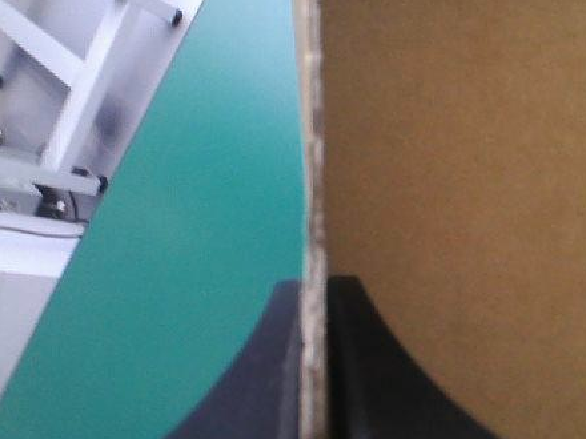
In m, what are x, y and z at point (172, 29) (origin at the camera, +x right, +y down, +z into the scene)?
(-0.308, -0.485, 1.655)

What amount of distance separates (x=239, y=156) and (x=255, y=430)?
1.368ft

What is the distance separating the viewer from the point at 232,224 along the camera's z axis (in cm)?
47.7

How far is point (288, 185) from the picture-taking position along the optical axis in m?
0.446

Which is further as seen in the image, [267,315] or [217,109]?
[217,109]

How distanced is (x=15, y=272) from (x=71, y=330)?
33.39 inches

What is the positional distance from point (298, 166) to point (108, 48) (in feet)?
3.868

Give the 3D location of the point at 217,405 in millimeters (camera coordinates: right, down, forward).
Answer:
(-9, 22, 80)

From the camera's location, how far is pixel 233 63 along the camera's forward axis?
0.508 m

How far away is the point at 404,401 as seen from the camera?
0.260 ft

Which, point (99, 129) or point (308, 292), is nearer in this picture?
point (308, 292)

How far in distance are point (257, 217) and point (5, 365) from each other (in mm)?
1174

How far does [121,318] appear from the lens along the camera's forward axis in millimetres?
542

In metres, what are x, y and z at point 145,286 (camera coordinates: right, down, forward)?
(-0.115, 0.052, 0.529)

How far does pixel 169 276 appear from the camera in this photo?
0.512 meters

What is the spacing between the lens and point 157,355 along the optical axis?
1.654 ft

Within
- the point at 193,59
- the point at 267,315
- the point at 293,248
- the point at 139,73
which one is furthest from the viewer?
the point at 139,73

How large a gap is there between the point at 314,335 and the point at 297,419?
0.072ft

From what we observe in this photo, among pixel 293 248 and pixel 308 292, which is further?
pixel 293 248

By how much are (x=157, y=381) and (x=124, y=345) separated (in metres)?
0.051

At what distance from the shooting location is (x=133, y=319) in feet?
1.741

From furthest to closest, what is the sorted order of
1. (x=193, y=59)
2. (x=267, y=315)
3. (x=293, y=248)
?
(x=193, y=59)
(x=293, y=248)
(x=267, y=315)

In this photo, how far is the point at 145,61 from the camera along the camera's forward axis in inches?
67.02
